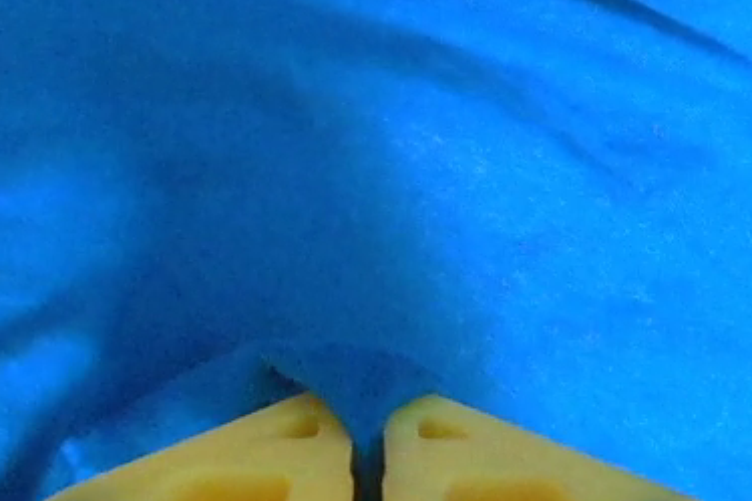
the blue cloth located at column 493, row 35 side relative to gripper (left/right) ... Right
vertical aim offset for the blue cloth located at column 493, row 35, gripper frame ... 1.7 centimetres up
